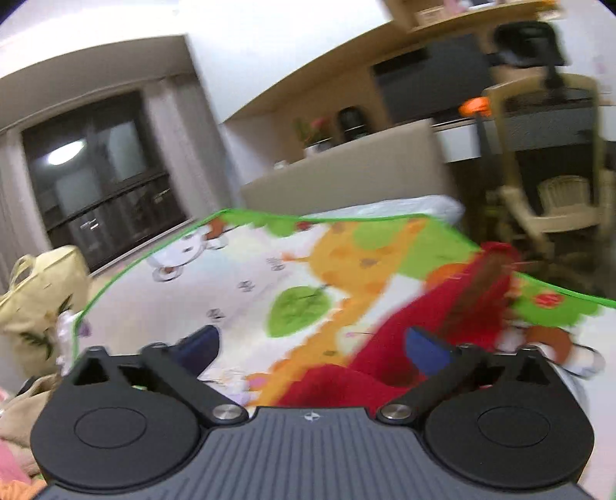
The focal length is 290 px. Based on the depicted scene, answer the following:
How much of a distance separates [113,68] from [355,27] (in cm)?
209.3

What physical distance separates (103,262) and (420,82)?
286.2cm

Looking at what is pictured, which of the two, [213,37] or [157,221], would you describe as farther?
[157,221]

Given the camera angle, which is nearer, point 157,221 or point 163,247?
point 163,247

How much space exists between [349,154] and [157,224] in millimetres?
2020

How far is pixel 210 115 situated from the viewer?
2.642m

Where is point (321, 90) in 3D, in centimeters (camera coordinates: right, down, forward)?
(7.3, -123.8, 182.0)

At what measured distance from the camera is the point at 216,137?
269.0 cm

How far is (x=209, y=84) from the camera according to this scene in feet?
6.011

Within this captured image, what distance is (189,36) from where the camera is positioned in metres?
1.682

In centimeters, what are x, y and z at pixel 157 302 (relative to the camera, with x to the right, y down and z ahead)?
(-36.1, 9.7, 59.8)

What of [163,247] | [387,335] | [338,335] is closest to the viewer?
[387,335]

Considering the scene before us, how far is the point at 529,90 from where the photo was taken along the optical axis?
529 millimetres

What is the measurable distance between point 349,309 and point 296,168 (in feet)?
4.105

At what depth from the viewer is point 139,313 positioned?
577 millimetres

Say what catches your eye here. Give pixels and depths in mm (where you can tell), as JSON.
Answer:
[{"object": "pale yellow bag", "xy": [39, 292]}, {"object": "red garment", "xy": [407, 315], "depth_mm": 327}, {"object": "mat", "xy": [238, 276], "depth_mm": 671}]

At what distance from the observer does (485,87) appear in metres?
1.121

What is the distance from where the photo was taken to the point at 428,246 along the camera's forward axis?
660mm
